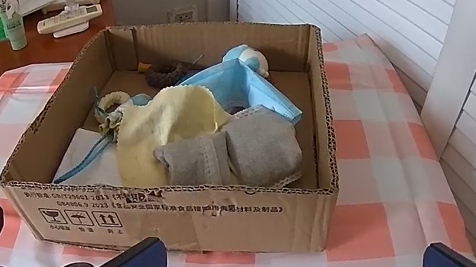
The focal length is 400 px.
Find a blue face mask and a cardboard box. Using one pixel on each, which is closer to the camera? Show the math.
Blue face mask: pixel (233, 84), depth ~ 38.9 cm
Cardboard box: pixel (201, 218), depth ~ 26.6 cm
Compare the depths: 26.6 < 38.9
Closer to the camera: cardboard box
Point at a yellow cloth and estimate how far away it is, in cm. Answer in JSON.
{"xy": [180, 114], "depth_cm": 34.5}
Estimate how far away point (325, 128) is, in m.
0.30
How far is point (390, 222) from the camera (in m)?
0.33
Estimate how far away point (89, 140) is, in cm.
34.0
